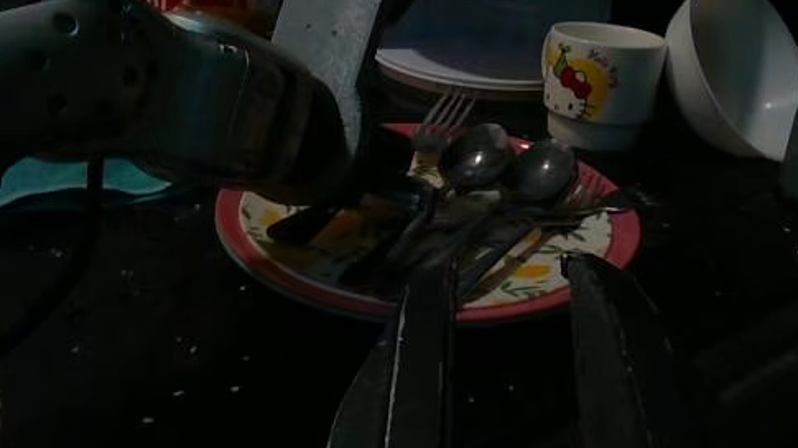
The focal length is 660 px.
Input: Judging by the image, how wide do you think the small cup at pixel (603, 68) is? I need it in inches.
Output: 3.1 in
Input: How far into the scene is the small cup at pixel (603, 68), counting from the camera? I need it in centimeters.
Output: 45.6 cm
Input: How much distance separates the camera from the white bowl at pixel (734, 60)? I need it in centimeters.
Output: 53.1 cm
